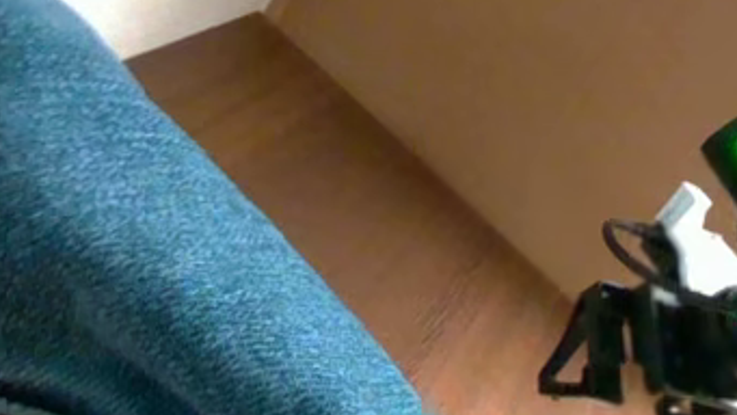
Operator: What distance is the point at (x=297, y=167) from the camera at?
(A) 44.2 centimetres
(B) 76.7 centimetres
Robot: B
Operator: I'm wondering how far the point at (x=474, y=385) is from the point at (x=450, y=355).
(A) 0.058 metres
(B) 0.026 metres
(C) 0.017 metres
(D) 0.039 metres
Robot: D
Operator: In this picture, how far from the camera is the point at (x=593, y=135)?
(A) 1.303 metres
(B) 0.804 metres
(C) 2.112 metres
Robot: B
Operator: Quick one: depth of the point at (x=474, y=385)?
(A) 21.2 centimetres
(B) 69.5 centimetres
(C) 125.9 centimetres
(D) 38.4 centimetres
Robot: B
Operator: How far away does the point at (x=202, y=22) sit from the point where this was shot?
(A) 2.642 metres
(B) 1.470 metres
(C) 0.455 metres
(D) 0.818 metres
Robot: D
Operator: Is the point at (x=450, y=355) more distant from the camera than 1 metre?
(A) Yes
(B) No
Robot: B
